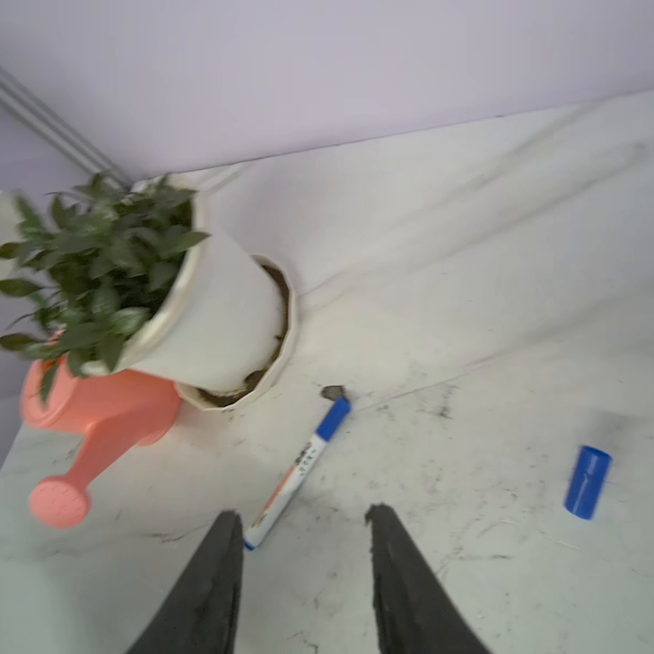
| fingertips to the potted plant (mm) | 198 |
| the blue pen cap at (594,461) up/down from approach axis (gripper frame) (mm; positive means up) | -75 |
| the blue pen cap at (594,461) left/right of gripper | right |
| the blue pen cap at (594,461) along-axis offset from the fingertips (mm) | 94 |
